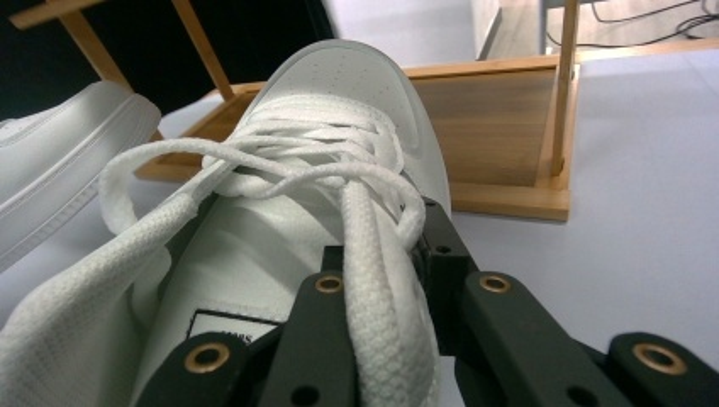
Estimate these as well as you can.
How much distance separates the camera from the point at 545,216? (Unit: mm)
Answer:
232 mm
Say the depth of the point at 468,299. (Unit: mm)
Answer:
72 mm
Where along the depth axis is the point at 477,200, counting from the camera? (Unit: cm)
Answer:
25.0 cm
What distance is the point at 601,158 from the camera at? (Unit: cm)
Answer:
26.1 cm
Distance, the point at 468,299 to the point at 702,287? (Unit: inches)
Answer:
7.2 in
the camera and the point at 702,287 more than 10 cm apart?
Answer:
Yes
